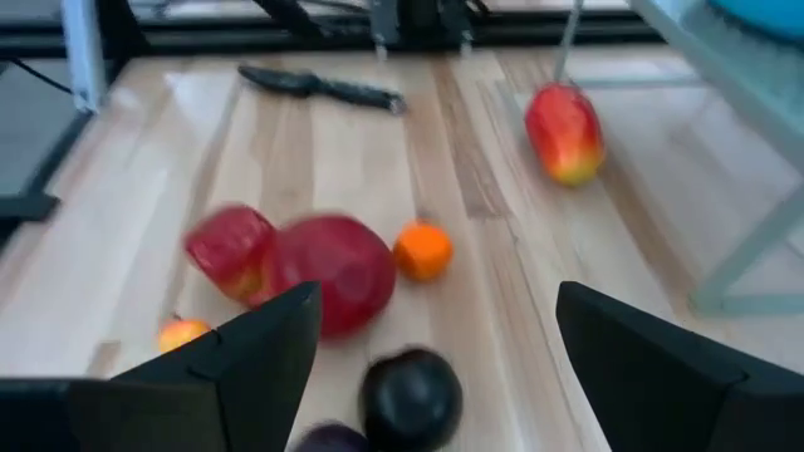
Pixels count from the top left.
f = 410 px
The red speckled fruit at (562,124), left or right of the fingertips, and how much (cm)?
12.5 cm to the right, more or less.

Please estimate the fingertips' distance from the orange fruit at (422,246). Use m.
0.177 m from the fingertips.

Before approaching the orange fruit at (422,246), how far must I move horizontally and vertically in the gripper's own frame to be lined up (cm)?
Move 0.2 cm to the right and 5.6 cm down.

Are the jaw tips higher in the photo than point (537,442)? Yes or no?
Yes.

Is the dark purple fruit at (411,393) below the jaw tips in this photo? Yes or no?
Yes.

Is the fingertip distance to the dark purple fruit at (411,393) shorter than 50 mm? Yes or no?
No

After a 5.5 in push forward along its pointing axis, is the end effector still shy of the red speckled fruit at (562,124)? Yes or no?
Yes

